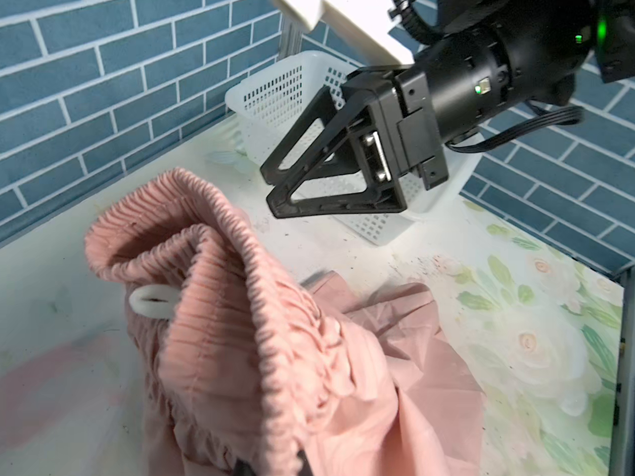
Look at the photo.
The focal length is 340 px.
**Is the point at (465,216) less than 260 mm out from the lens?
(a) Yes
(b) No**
b

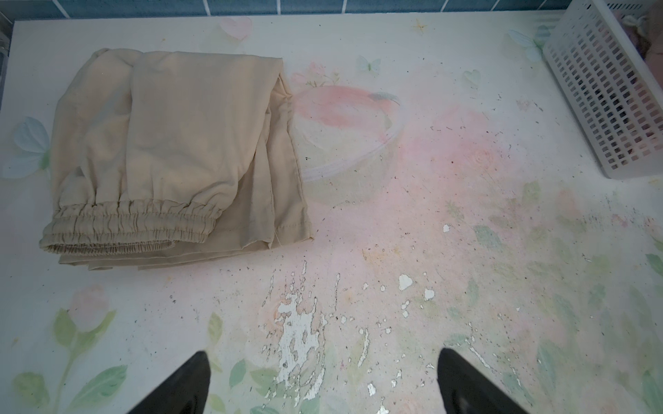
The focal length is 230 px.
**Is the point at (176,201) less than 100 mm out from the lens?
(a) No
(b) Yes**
a

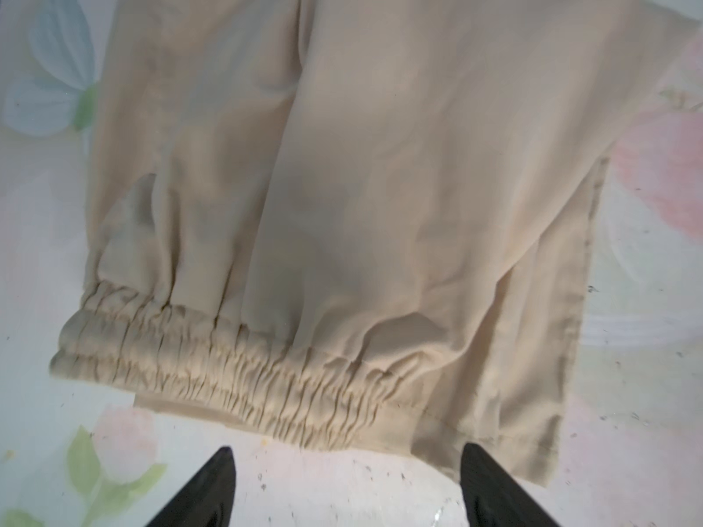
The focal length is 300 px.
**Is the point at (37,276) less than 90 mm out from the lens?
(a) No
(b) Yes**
a

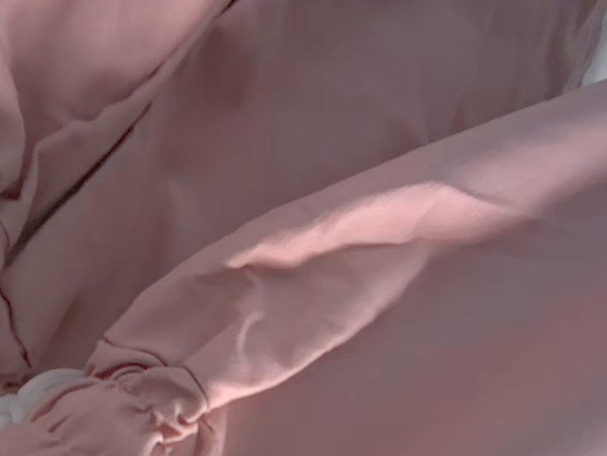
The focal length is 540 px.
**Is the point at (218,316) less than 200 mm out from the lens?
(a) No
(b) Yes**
b

